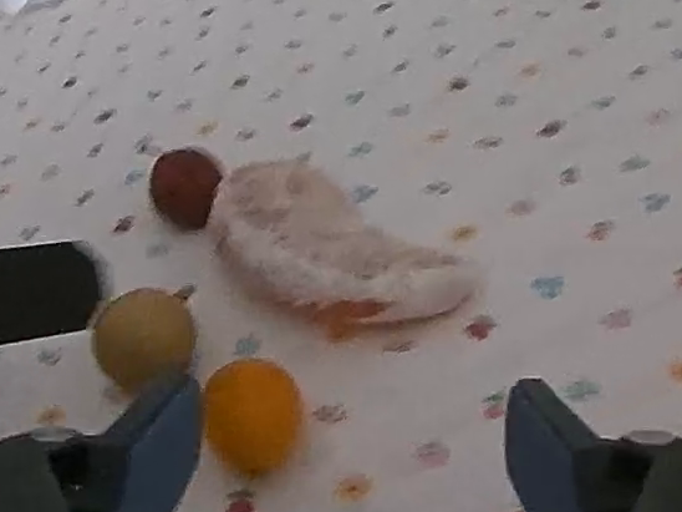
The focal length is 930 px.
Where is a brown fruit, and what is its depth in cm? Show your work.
Position in the image: (183, 173)
Endpoints: (170, 221), (195, 148)
Span in pixels = sqrt((195 - 170)^2 + (221 - 148)^2) = 77 px
Physical span: about 2.4 cm
Distance = focal length * physical span / span in pixels = 930 * 2.4 / 77 = 29.0 cm
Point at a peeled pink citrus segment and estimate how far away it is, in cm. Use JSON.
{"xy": [286, 223], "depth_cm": 24.8}
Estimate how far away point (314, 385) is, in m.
0.22
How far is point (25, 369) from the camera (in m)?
0.25
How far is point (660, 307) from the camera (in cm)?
21.8
